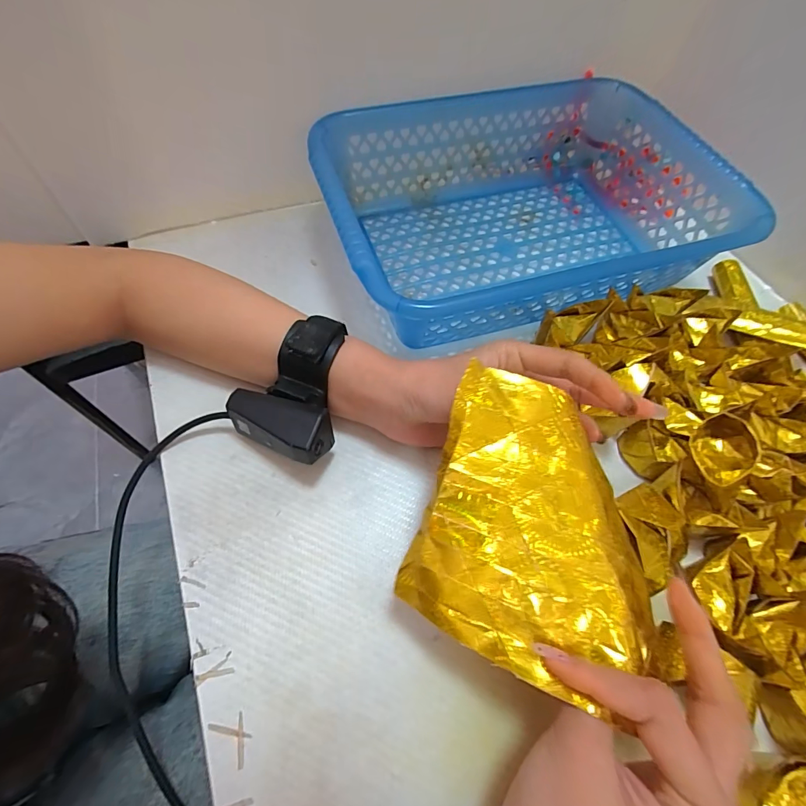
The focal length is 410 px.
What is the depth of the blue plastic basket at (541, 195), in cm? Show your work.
Opposite edges: (350, 265), (746, 177)
Actual size: about 36.3 cm
Apparent size = sqrt((746 - 350)^2 + (265 - 177)^2) = 406 px
Depth = focal length * actual size / apparent size = 410 * 36.3 / 406 = 36.7 cm
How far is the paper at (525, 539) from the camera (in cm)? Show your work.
Opposite edges: (568, 395), (481, 656)
Actual size: about 13.5 cm
Apparent size = sqrt((568 - 481)^2 + (656 - 395)^2) = 275 px
Depth = focal length * actual size / apparent size = 410 * 13.5 / 275 = 20.1 cm
